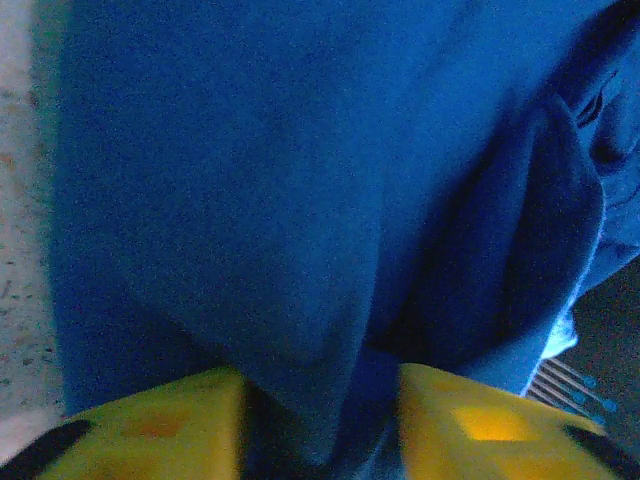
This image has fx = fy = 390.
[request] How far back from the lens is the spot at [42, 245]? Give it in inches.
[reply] Around 2.7 inches.
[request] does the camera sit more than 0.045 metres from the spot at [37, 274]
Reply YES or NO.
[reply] YES.
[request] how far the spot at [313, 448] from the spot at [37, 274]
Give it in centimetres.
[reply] Around 6.9 centimetres.
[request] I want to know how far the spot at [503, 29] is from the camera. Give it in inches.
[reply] Around 4.7 inches.
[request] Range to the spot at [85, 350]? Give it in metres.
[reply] Around 0.077 metres.
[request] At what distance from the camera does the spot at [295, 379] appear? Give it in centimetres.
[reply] Around 8.8 centimetres.
